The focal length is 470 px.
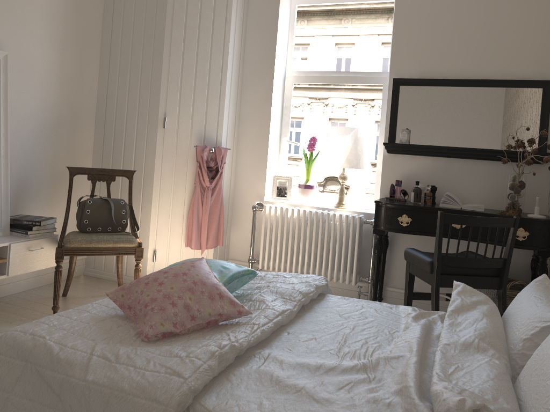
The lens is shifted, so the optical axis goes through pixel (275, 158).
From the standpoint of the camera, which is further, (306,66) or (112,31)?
(306,66)

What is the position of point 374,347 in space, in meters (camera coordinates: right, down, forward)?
(0.33, 0.62, 1.55)

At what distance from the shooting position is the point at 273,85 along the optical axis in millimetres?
3973

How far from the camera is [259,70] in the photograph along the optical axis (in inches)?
158

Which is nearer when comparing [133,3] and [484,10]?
[484,10]

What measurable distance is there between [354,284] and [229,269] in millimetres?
1879

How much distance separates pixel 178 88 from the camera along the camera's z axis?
366 cm

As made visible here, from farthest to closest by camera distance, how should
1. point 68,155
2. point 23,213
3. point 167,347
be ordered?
point 68,155
point 23,213
point 167,347

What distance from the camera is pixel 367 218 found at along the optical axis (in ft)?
12.0

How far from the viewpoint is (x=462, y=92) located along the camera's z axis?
3.42 meters

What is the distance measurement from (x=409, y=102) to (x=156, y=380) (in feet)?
9.52

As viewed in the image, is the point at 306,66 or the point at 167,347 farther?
the point at 306,66

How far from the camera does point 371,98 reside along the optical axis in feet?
12.8

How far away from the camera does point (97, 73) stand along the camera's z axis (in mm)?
3817

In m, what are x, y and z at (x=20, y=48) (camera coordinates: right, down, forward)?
(-1.69, -0.73, 3.15)

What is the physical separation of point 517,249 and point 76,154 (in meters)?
3.31

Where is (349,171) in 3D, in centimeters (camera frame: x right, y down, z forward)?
(63, 11, 397)

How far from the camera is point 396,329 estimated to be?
68.6 inches

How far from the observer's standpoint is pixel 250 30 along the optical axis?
406 cm

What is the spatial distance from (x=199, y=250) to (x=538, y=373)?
2923mm

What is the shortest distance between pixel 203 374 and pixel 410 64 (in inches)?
116

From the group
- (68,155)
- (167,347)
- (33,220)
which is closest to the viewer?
(167,347)

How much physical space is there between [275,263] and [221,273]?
6.63 feet
